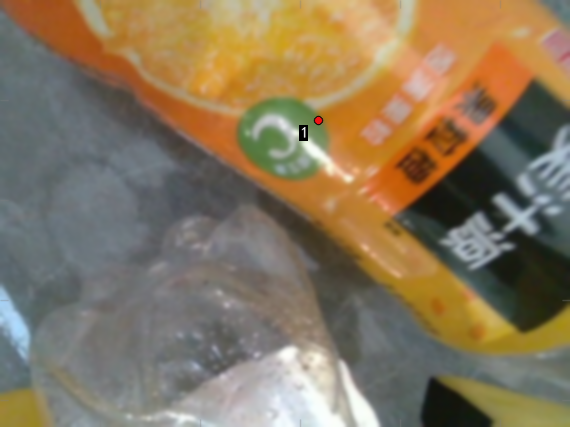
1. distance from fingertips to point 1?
roughly 6 centimetres
